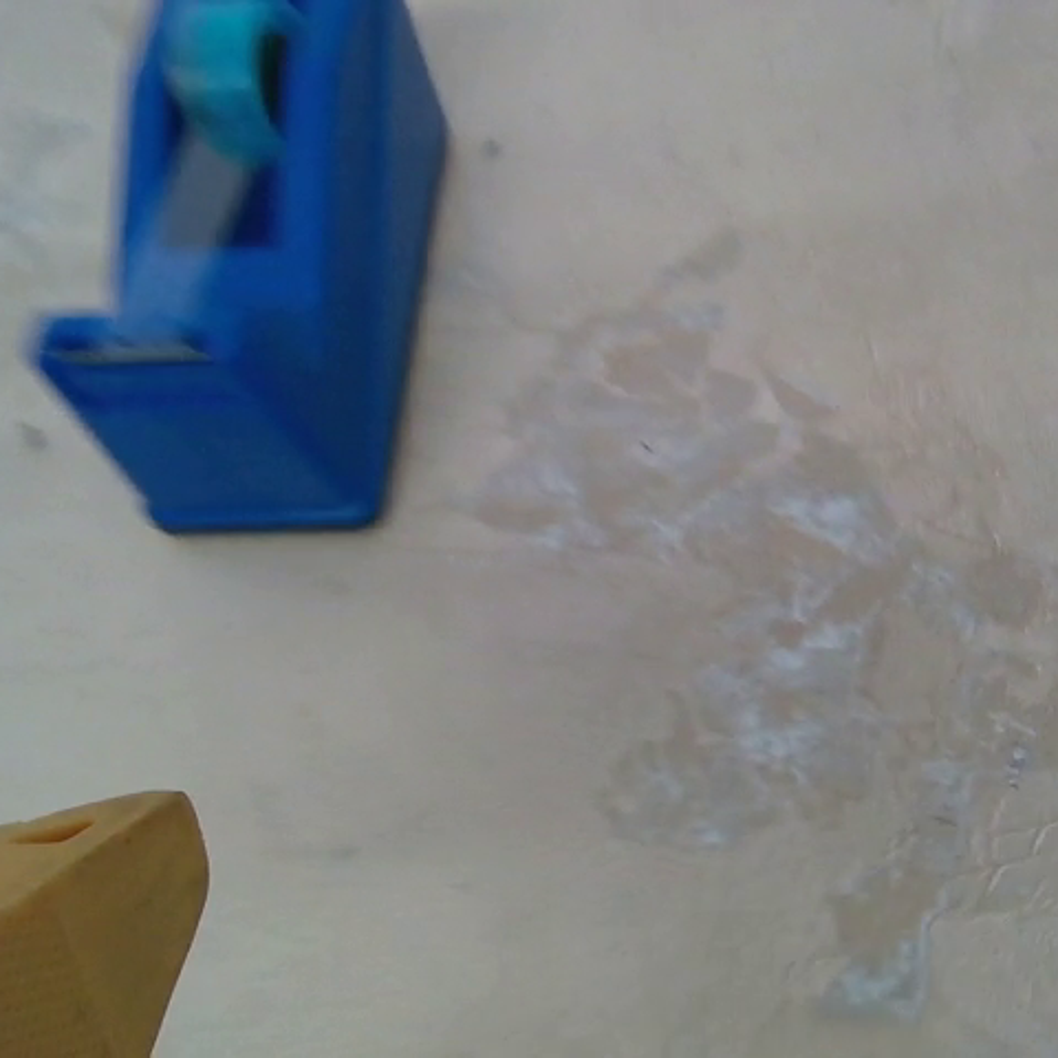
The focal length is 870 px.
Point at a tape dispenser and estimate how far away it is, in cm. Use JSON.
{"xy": [263, 265], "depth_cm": 19.7}
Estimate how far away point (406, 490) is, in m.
0.228
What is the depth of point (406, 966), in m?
0.176
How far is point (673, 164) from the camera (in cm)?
27.5
